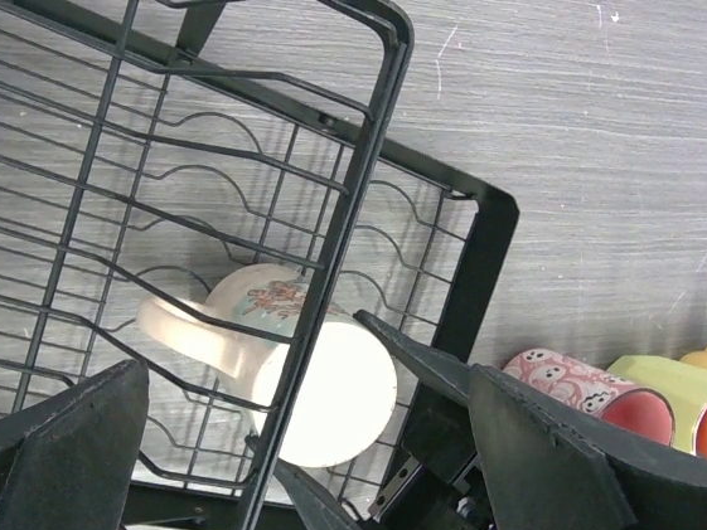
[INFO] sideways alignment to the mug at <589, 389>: right 8.3 inches
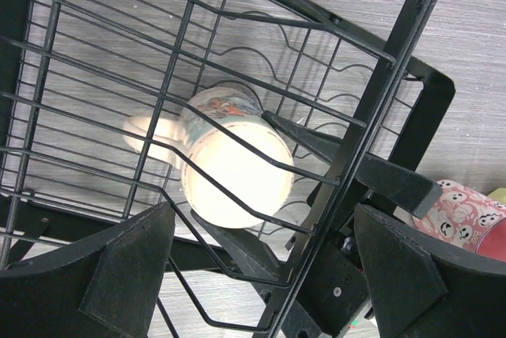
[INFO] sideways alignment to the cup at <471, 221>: right 9.5 inches
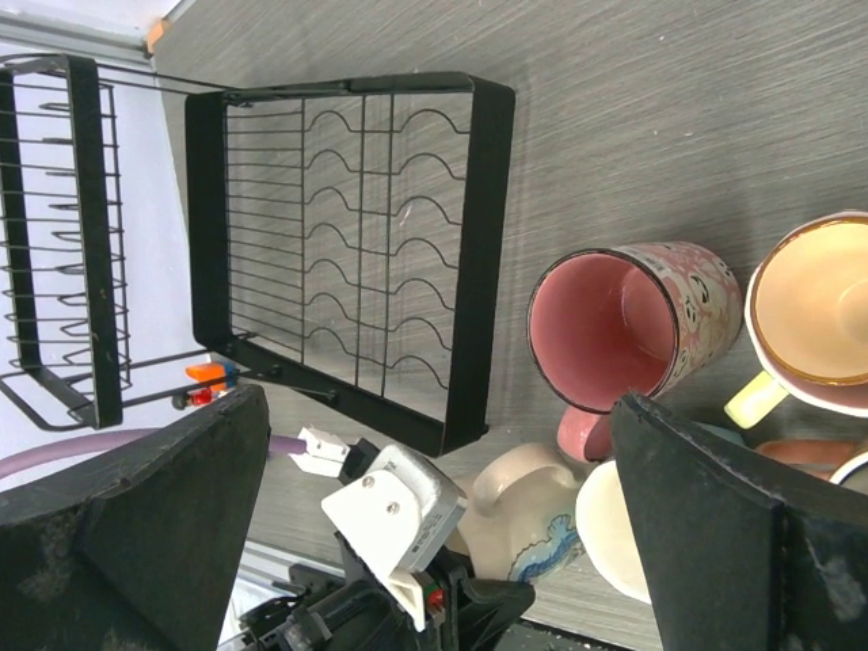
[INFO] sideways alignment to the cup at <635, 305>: right 5.1 inches
